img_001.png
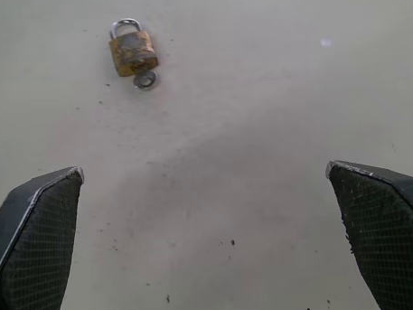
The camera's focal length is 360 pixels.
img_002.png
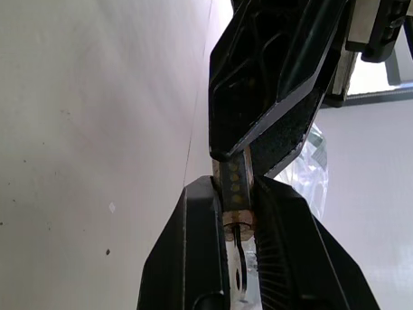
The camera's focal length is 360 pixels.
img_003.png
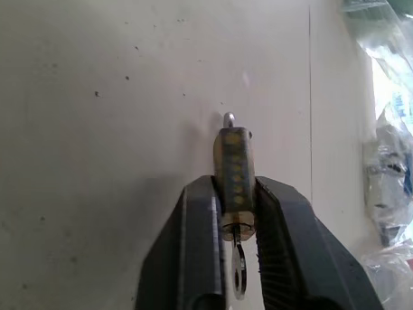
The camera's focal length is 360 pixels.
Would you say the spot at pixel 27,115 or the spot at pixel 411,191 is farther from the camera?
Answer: the spot at pixel 411,191
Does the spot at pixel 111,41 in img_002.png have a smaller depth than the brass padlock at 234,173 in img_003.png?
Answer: no
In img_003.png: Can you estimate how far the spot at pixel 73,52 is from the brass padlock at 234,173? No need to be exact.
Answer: 0.05 m
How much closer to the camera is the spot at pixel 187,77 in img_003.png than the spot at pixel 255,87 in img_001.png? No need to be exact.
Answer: 0.07 m
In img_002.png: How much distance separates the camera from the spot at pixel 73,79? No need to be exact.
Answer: 0.19 m
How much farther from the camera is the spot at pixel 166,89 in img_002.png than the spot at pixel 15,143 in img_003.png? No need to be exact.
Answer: 0.26 m
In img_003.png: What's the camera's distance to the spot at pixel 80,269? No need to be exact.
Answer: 0.08 m
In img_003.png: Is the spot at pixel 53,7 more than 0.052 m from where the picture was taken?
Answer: yes
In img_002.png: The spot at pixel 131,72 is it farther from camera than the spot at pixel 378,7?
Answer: yes
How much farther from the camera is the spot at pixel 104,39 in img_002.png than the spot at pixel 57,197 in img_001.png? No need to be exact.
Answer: 0.15 m
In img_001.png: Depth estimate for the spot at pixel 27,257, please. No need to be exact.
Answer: 0.06 m
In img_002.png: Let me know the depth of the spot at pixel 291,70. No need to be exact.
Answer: 0.09 m
